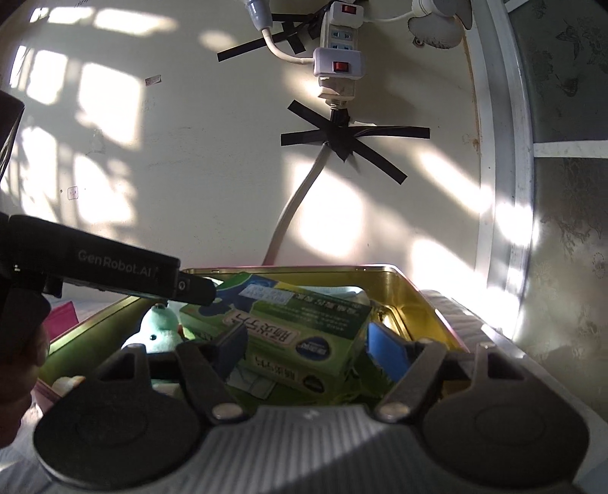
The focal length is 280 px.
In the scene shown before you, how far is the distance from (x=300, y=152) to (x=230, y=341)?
342 millimetres

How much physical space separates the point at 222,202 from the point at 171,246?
114 millimetres

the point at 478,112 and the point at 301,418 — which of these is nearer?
the point at 301,418

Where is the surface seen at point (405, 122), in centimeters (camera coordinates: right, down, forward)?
(14.6, -21.7, 38.6)

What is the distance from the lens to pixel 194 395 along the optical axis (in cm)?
6.1

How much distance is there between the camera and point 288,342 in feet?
0.530

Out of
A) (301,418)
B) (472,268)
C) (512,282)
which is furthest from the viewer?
(472,268)

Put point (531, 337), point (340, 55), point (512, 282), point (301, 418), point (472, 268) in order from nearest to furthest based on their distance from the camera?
1. point (301, 418)
2. point (340, 55)
3. point (531, 337)
4. point (512, 282)
5. point (472, 268)

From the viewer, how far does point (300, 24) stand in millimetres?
331

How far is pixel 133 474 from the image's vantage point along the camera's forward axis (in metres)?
0.032

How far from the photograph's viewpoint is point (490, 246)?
0.404 metres

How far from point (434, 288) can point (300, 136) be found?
332 mm

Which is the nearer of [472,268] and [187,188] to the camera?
[187,188]

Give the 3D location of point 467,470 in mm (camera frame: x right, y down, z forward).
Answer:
(28, 38, 35)

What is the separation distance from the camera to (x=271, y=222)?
41.7cm

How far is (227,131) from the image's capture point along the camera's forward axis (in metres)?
0.380

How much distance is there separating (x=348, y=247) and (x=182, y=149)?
0.989 ft

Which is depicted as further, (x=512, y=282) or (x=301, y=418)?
(x=512, y=282)

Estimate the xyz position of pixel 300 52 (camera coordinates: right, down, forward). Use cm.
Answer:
(-1.8, -32.5, 35.1)

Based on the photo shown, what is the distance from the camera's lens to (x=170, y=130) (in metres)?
0.372

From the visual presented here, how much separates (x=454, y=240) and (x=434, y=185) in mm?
100

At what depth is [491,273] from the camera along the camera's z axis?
41.2 centimetres

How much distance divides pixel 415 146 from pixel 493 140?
0.453 ft
